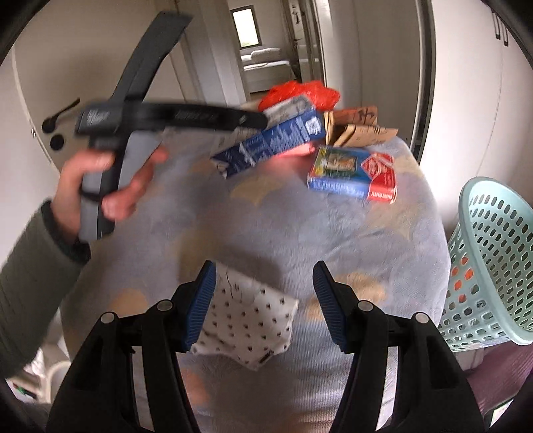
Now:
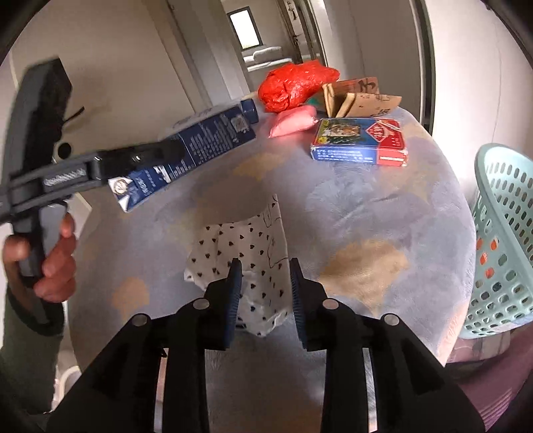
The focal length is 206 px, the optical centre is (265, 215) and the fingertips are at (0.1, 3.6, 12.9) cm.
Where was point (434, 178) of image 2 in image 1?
[417, 216]
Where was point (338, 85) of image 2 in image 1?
[339, 114]
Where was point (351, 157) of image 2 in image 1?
[344, 190]
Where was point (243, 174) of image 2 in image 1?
[240, 197]
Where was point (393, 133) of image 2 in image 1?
[386, 170]
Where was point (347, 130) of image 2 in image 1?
[343, 162]
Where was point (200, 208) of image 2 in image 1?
[199, 227]
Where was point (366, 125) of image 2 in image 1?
[361, 158]
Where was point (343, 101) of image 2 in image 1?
[342, 132]
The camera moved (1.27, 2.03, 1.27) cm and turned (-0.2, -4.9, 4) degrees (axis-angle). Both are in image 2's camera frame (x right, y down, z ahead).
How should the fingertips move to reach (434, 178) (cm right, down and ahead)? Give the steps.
In image 1: (417, 216)
Lens distortion: too large to triangulate
Depth by eye: about 11.9 cm
Right of the camera: about 13.2 cm
Down from the camera: about -3.0 cm
From the fingertips = (right, down, depth) - fingertips = (13.2, -3.0, 11.9) - (0.1, 3.6, 12.9) = (13.1, -6.6, -1.0) cm
Between the fingers? no
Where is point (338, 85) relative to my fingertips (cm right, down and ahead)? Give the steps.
In image 1: (339, 114)
Lens distortion: too large to triangulate
Depth by eye: about 19.2 cm
Right of the camera: about 8.4 cm
Down from the camera: about -15.1 cm
From the fingertips = (right, down, depth) - fingertips = (8.4, -15.1, 19.2) - (0.1, 3.6, 12.9) = (8.3, -18.7, 6.3) cm
Between the fingers? no
